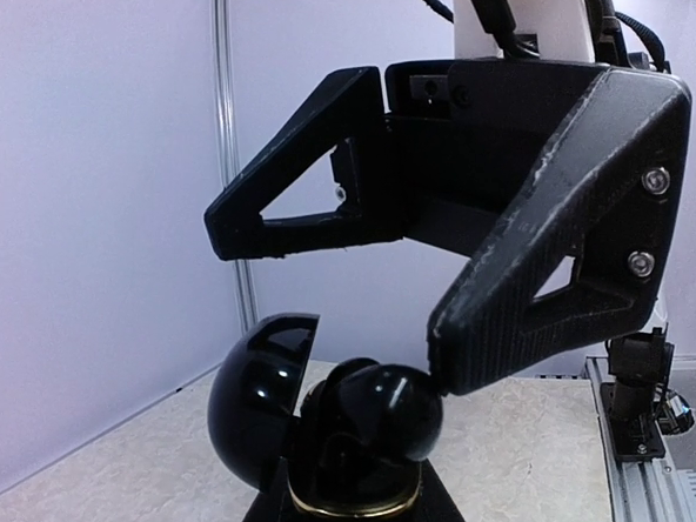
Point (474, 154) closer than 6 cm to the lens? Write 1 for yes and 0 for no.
0
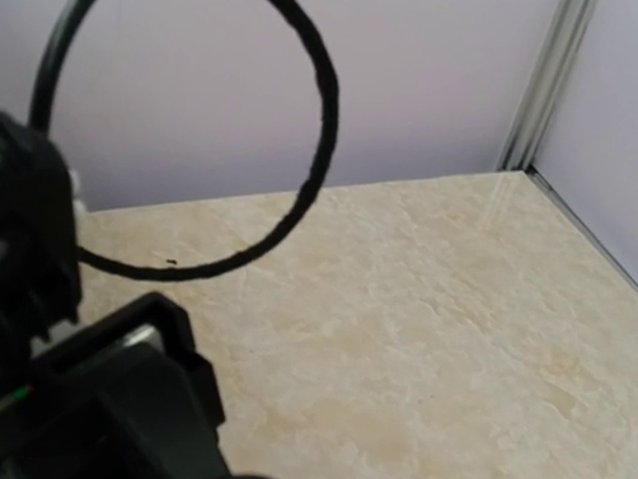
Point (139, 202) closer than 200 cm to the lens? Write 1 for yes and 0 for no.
1
